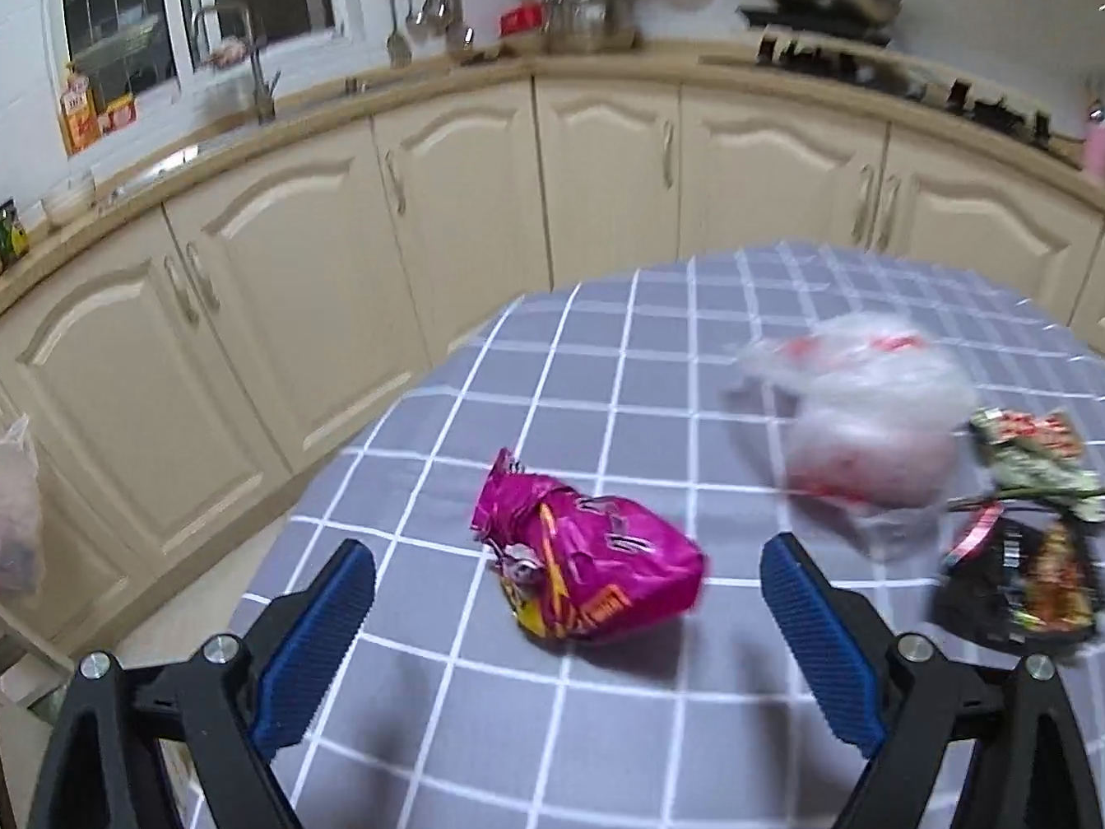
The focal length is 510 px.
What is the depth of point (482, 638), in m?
0.14
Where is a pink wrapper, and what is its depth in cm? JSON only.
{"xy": [591, 565], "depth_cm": 12.5}
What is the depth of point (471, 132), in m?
0.99
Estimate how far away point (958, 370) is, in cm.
15.4
